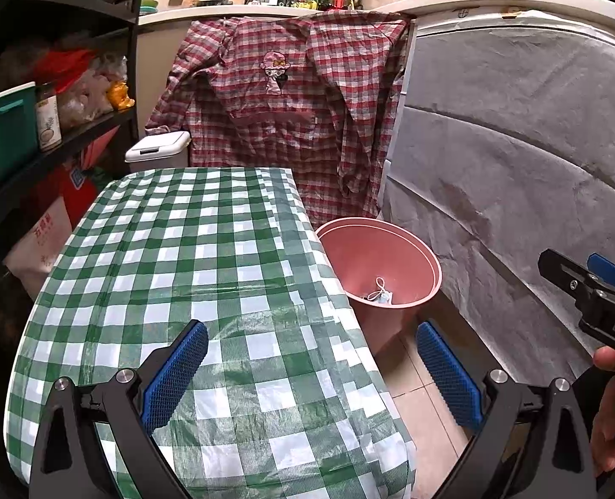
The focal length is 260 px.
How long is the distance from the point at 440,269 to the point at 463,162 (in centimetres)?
20.4

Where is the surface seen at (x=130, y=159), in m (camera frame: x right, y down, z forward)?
(-0.541, -0.272, 0.633)

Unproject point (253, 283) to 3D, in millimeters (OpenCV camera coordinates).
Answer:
(-69, 43, 327)

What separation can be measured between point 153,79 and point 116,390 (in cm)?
102.3

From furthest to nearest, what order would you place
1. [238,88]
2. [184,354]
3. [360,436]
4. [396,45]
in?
[238,88], [396,45], [360,436], [184,354]

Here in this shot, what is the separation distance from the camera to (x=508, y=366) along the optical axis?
29.8 centimetres

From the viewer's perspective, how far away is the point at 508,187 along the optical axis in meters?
0.308

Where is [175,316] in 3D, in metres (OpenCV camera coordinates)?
(-0.151, 0.077, 0.267)

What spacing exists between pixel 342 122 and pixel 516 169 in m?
0.493

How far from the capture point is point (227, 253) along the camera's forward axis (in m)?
0.369

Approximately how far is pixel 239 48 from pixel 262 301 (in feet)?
2.728

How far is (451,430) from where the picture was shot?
424mm

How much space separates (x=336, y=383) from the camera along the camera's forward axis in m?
0.229

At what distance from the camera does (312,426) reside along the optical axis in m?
0.192

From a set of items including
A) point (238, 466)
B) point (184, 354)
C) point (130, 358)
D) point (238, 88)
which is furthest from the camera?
point (238, 88)

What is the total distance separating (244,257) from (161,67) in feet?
2.734

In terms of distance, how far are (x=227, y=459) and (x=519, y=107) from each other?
55.5 cm

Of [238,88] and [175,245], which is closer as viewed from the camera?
[175,245]

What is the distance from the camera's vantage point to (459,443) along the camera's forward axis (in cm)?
39.4

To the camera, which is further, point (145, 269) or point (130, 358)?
point (145, 269)

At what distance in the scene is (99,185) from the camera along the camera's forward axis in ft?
2.214

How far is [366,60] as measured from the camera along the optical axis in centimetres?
54.3

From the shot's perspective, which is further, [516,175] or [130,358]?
[516,175]
